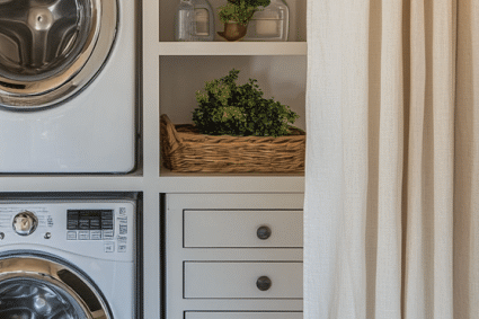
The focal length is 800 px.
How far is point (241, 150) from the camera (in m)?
2.16
